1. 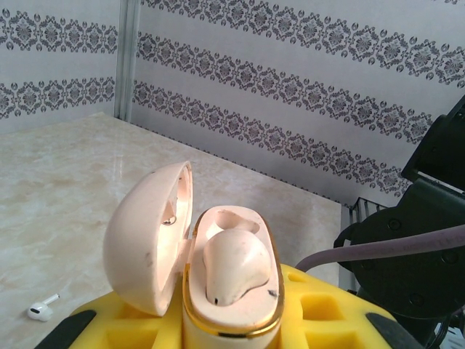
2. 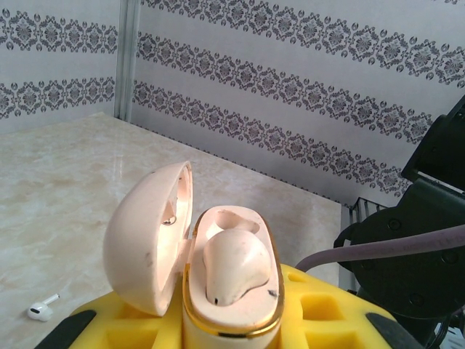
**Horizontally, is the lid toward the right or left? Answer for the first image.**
left

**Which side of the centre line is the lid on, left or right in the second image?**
left

